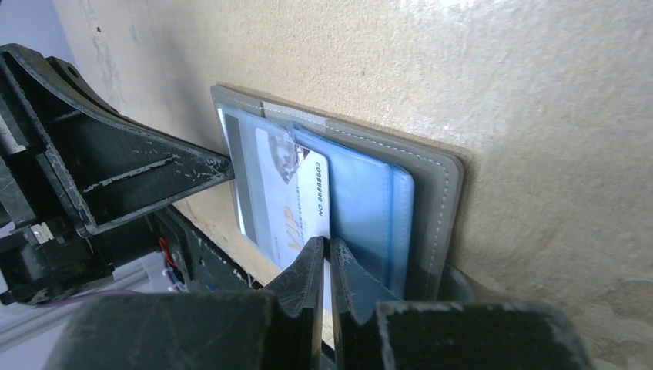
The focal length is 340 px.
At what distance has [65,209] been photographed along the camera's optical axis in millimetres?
172

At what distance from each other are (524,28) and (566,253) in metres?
0.06

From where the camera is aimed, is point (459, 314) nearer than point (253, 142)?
Yes

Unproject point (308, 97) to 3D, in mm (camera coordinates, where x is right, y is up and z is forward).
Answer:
(-10, 39, 143)

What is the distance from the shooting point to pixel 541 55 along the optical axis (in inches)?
3.04

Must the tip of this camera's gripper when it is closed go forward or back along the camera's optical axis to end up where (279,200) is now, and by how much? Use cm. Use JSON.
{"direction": "forward", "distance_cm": 2.6}

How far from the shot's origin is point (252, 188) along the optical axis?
0.19 meters

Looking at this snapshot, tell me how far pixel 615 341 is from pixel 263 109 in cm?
15.7

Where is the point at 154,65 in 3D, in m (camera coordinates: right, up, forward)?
(-0.143, 0.099, 0.265)

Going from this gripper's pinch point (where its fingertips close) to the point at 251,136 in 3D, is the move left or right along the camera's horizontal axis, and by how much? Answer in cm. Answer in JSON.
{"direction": "left", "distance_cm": 4.1}

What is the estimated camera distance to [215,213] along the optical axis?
28.3 cm

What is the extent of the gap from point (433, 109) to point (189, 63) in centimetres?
18.0

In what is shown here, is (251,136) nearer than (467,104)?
No

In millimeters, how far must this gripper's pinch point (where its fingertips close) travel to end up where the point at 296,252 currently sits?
36

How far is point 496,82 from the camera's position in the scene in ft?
0.28

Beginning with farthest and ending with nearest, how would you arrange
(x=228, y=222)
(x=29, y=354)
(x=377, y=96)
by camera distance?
(x=29, y=354) → (x=228, y=222) → (x=377, y=96)

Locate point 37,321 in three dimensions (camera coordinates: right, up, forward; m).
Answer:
(-0.531, -0.237, 0.594)

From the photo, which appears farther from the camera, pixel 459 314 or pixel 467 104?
pixel 467 104

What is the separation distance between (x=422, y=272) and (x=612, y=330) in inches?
2.17

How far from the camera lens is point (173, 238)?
1.250ft

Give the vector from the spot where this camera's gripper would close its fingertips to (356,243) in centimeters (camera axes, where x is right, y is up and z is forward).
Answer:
(1.1, 0.4, -1.2)

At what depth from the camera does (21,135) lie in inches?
6.20

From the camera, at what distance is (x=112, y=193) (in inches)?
7.32

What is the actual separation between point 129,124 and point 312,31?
0.12m

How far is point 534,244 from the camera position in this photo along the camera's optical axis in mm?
94

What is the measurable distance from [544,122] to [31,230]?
8.33 inches

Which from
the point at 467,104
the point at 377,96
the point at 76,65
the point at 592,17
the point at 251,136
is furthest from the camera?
the point at 76,65
